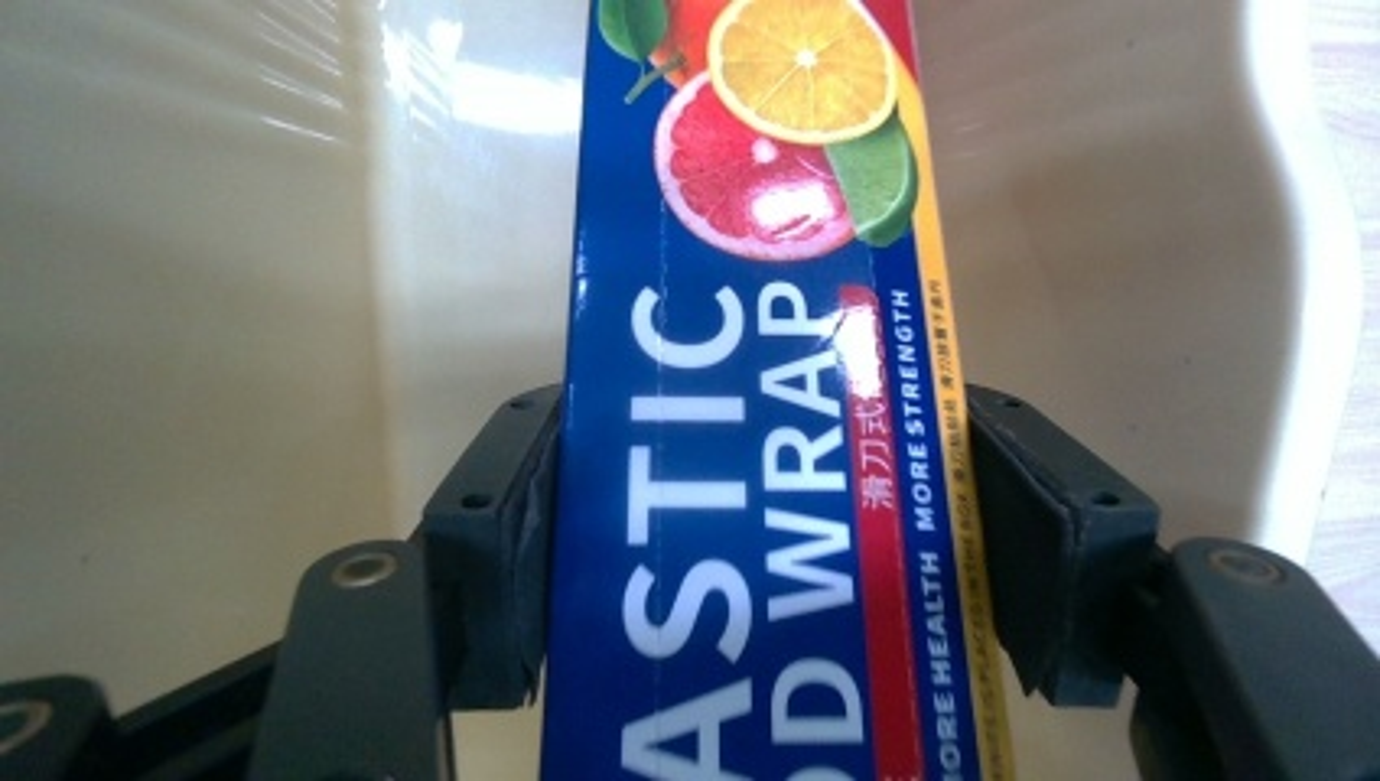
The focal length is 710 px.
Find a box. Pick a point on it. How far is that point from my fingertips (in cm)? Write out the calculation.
Where the fingertips would meet: pixel (750, 437), depth ≈ 11.4 cm
Box: pixel (772, 642), depth ≈ 7.8 cm
Ahead = object depth - fingertip depth = 7.8 - 11.4 = -3.6 cm
Right of the fingertips ≈ 0.0 cm
Down from the fingertips ≈ 2.0 cm
Total distance = sqrt(ahead^2 + right^2 + down^2) = sqrt((-3.6)^2 + 0.0^2 + 2.0^2) = 4.1 cm
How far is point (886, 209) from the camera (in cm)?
9.1
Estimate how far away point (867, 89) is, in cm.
9.6
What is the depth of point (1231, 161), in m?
0.091
